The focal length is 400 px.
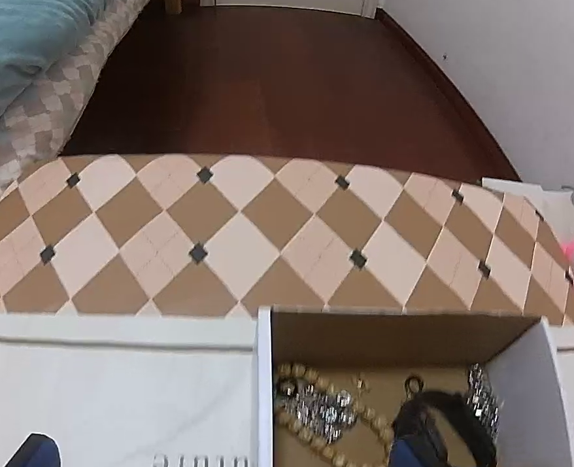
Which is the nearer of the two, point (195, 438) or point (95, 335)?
point (195, 438)

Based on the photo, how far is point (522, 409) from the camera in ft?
0.693

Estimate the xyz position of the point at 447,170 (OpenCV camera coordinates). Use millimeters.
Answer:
(504, -215, 1187)

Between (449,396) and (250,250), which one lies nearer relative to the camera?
(449,396)

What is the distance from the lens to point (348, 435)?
21.8 centimetres

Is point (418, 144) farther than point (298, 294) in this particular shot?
Yes

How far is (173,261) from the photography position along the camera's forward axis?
0.930 ft

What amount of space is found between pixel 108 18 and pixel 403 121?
985 millimetres

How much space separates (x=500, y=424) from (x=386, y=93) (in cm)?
139.1

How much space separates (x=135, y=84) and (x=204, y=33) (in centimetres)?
54.0

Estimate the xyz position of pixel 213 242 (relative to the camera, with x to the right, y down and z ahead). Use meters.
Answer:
(-0.055, 0.007, 0.299)

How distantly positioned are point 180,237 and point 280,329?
0.131 metres

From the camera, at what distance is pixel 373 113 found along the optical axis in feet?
4.334

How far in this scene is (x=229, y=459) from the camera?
201 millimetres

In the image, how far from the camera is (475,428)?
21.5 centimetres

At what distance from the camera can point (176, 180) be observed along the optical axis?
33.7cm

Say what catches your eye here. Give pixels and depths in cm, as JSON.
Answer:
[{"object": "white cloth", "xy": [101, 399], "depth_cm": 21.1}, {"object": "open box", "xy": [536, 399], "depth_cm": 20.1}]

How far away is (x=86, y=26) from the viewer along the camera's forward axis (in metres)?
0.486
